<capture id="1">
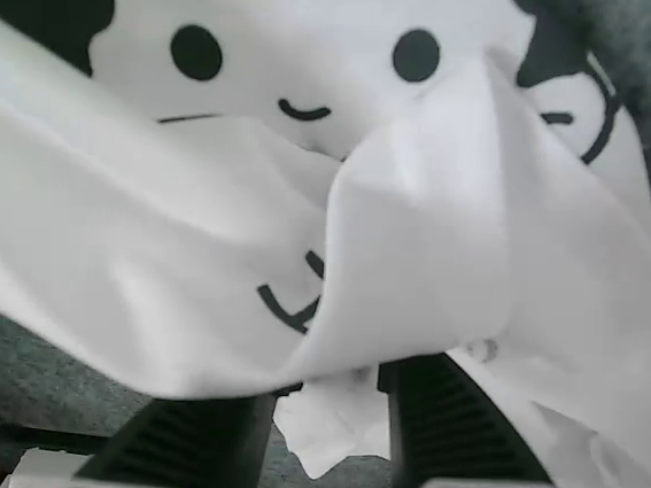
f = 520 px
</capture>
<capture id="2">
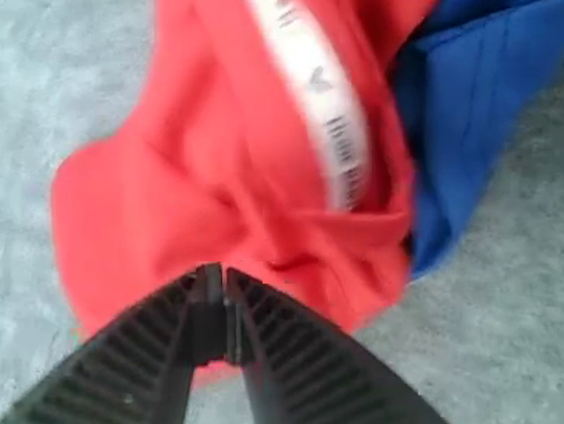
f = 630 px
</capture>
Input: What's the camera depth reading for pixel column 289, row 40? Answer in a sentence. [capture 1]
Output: The z-distance from the camera to pixel column 289, row 40 is 113 mm.
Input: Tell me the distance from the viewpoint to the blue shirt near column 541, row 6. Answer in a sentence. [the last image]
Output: The estimated depth of the blue shirt near column 541, row 6 from the camera is 140 mm.
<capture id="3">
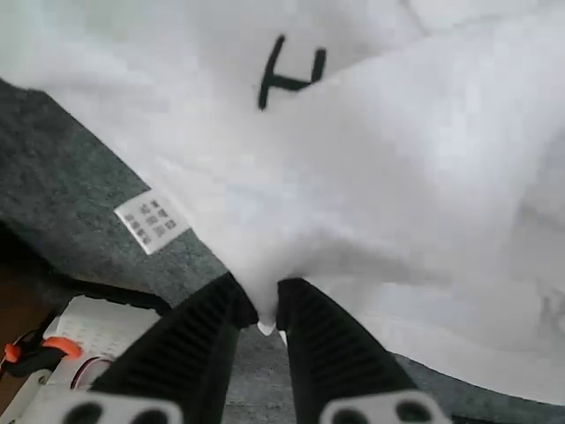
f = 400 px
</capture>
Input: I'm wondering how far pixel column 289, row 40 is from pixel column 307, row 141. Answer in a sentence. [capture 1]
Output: The distance separating pixel column 307, row 141 and pixel column 289, row 40 is roughly 26 mm.
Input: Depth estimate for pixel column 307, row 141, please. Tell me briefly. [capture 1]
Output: Pixel column 307, row 141 is at a depth of 131 mm.
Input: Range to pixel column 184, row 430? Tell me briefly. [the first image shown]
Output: The depth at pixel column 184, row 430 is 101 mm.
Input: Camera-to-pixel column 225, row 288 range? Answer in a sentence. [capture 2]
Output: Looking through the camera, pixel column 225, row 288 is about 127 mm away.
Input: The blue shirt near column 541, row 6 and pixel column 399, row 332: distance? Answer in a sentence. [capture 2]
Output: From the blue shirt near column 541, row 6 to pixel column 399, row 332 it is 112 mm.
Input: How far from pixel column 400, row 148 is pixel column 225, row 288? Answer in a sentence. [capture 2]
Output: Measured in 3D, the distance from pixel column 225, row 288 to pixel column 400, row 148 is 47 mm.
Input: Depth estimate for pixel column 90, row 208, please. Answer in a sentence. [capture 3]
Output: Measured from the camera, pixel column 90, row 208 is 187 mm away.
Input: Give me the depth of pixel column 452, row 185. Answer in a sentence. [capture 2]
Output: In camera coordinates, pixel column 452, row 185 has a depth of 168 mm.
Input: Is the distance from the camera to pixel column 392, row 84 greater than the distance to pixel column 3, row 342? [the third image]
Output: No.
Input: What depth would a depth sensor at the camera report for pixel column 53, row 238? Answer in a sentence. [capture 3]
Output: The distance between the lens and pixel column 53, row 238 is 211 mm.
